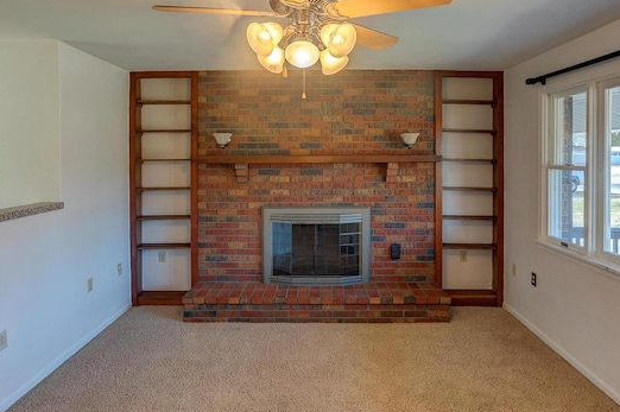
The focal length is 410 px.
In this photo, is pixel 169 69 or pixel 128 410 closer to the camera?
pixel 128 410

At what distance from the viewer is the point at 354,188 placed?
160 inches

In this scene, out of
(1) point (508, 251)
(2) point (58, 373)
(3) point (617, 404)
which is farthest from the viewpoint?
(1) point (508, 251)

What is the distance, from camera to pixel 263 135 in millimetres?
4087

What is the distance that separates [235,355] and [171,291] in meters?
1.56

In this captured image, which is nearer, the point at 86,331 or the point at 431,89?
the point at 86,331

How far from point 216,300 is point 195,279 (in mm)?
550

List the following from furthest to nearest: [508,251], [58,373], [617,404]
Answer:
[508,251] → [58,373] → [617,404]

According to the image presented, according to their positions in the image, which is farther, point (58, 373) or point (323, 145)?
point (323, 145)

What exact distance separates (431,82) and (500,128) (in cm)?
80

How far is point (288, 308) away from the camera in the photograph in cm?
368

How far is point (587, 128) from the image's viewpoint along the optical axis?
2.67 m

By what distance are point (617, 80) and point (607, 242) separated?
1.01 meters

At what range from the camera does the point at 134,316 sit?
3888 mm

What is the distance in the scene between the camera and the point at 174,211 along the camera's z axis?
429cm

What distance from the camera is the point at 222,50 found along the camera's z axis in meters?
3.28

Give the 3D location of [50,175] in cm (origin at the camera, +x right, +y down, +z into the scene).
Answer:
(-188, -22, 310)

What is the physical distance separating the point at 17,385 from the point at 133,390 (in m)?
0.67

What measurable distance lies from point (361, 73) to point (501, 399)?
9.80ft

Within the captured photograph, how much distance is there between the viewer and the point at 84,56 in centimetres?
337

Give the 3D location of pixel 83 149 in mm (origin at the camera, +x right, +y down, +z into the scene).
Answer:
(-1791, -451, 3374)

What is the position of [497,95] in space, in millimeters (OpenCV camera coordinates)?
(1817, -1071, 3943)

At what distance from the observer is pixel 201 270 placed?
4159 millimetres
